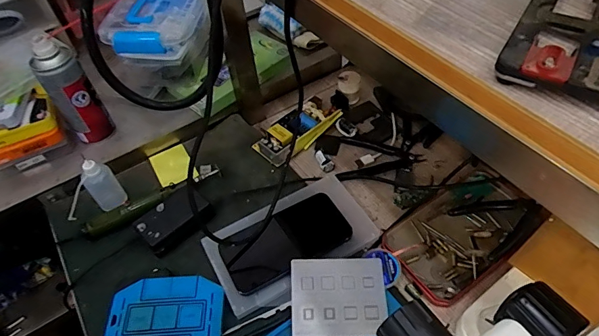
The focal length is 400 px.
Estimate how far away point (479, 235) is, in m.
0.460
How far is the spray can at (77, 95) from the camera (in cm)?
52.9
